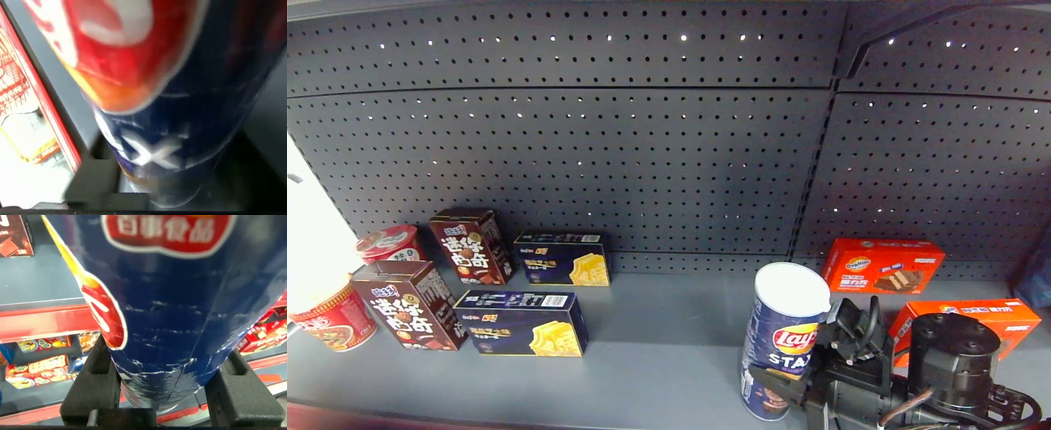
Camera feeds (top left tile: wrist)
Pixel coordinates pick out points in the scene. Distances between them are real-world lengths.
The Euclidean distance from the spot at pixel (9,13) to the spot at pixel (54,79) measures 0.195 meters.
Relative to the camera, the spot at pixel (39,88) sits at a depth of 0.241 meters.
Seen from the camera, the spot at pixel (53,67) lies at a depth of 0.260 meters.
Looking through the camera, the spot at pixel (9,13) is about 0.341 meters away.
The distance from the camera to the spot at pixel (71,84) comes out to 0.240 meters.
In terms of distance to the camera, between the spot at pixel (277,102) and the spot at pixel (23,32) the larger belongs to the spot at pixel (23,32).
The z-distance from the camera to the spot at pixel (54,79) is 0.248 meters.
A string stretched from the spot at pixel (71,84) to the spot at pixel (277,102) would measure 0.232 meters.
